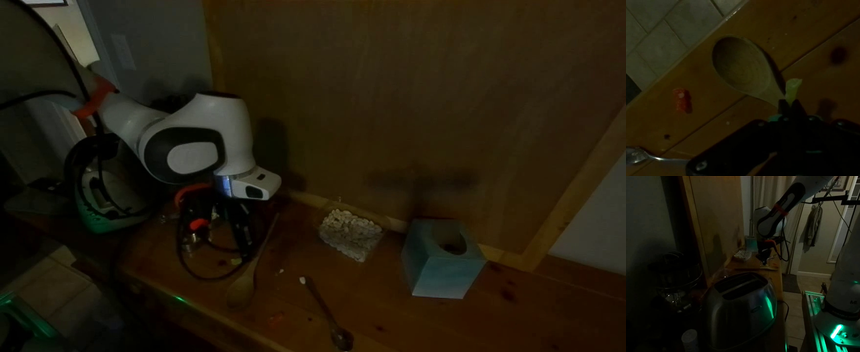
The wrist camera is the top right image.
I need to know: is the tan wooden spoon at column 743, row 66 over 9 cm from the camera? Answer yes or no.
Yes

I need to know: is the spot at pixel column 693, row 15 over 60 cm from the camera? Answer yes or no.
Yes

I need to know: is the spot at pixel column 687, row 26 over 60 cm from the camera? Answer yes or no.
Yes

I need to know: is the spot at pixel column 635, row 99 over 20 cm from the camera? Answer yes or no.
Yes

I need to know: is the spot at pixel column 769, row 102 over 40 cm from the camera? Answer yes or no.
No

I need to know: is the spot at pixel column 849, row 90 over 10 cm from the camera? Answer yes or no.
Yes

